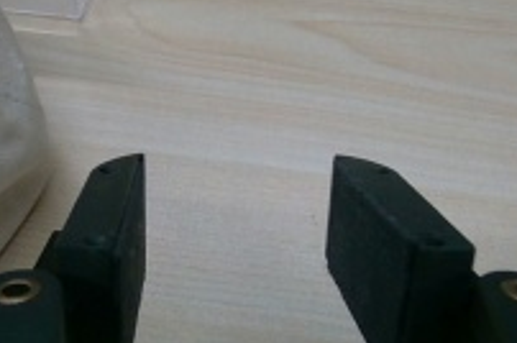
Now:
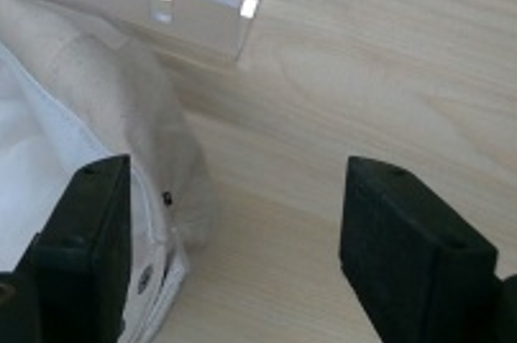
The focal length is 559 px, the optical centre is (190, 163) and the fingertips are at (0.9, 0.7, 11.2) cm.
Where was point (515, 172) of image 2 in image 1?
[427, 76]
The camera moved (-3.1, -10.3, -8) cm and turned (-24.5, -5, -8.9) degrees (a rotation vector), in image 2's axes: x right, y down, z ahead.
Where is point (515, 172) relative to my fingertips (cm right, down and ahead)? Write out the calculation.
Match in image 1: (427, 76)
Lens distortion: small
With the camera's turn undone = (427, 76) rotated by (24.5, 5, 8.9) degrees = (568, -161)
Disparity in y = -161 - 172 = -333 px
Pixels from centre = -161 - 163 = -324 px
Depth = (focal length * move down - pixels from centre * move ahead) / disparity = (559 * (-10.3) - (-324) * (-8)) / (-333) = (-5757.7 - 2592) / (-333) = -8349.7 / (-333) = 25.1 cm
Right of the camera = (x - centre x) * depth / focal length = (515 - 190) * 25.1 / 559 = 14.6 cm
Down from the camera = (y - centre y) * depth / focal length = (172 - 163) * 25.1 / 559 = 0.4 cm
From the fingertips = (right, down, depth) - fingertips = (14.6, 0.4, 25.1) - (0.9, 0.7, 11.2) = (13.7, -0.3, 13.9) cm
Between the fingers? no
